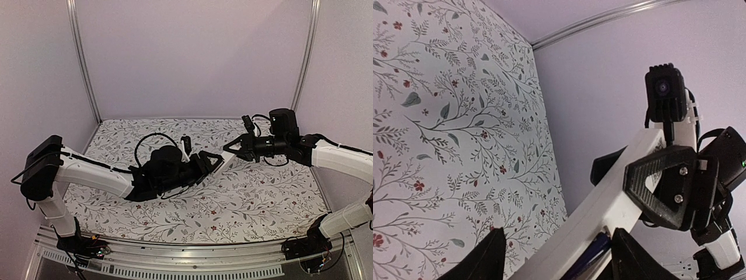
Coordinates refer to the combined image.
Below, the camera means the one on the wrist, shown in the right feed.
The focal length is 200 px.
Depth reading at the dark battery at (590, 257)?
around 8.5 centimeters
What depth does the camera see the spot at (664, 39) at?
around 57.1 centimeters
what is distance of the spot at (515, 119) to the camera
around 45.8 centimeters
How far is the spot at (602, 154) from me, looking through this camera?
around 62.0 centimeters
Find the real distance, not the image one, between the dark battery at (590, 257) and the spot at (515, 119).
around 40.4 centimeters
The spot at (435, 241) closer than the spot at (504, 251)? Yes or no?
no
Measure the spot at (664, 39) to the spot at (504, 251), straight line.
around 74.4 centimeters
